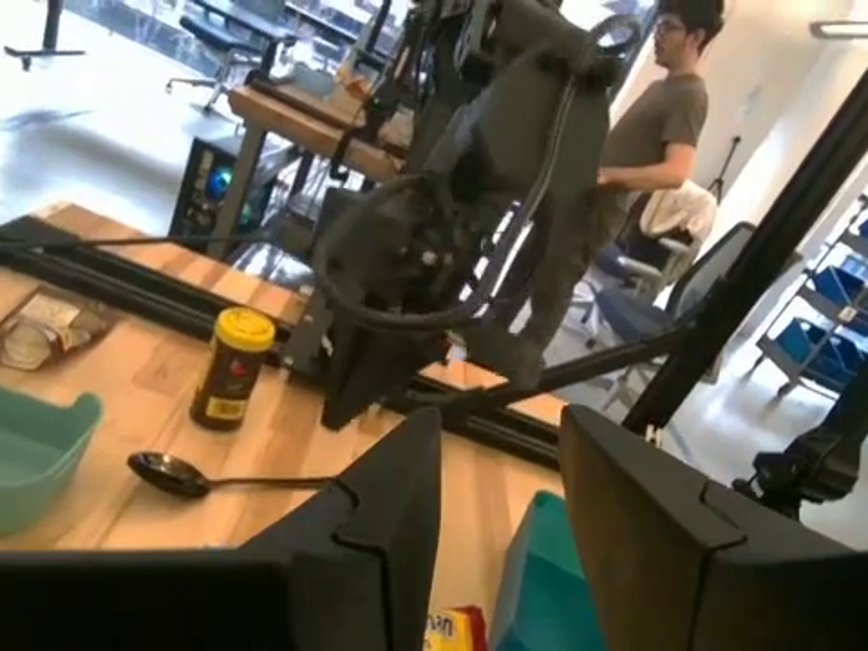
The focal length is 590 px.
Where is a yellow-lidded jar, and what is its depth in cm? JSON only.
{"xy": [245, 328], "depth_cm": 50.3}
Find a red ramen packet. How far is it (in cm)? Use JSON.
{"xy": [454, 621], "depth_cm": 41.6}
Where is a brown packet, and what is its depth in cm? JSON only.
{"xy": [40, 328], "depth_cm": 49.8}
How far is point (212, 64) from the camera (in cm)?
387.1
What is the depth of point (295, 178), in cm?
276.5
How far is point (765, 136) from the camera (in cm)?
408.9
